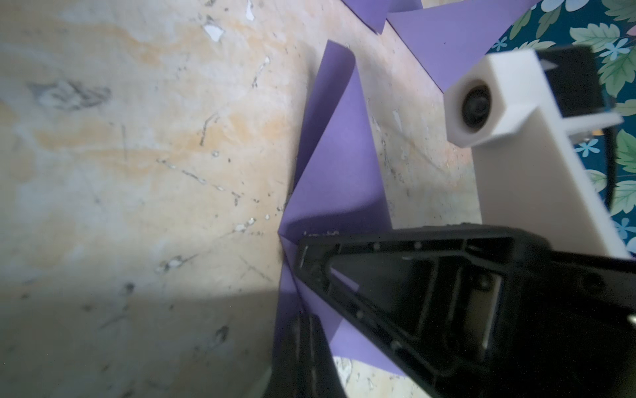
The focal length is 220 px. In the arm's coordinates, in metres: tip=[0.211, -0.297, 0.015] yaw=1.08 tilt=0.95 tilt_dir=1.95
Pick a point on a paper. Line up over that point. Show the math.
Paper: pixel (339, 199)
Where the gripper would land: (297, 321)
Offset right in the image ≈ 0.010 m
Offset up in the image ≈ 0.051 m
Image right, in the arm's axes = (cos(yaw), sin(yaw)) = (cos(1.08), sin(1.08)) = (0.471, 0.882)
Image up, in the arm's axes = (-sin(yaw), cos(yaw)) = (-0.882, 0.471)
Move = offset right * image right + offset up * image up = 0.010 * (0.471, 0.882) + 0.051 * (-0.882, 0.471) = (-0.040, 0.033) m
New position = tip + move = (0.211, -0.297) + (-0.040, 0.033) = (0.171, -0.264) m
Length of the move = sqrt((-0.040)^2 + 0.033^2) = 0.052 m
Lined up already (within 0.02 m)? 0.052 >= 0.02, so no
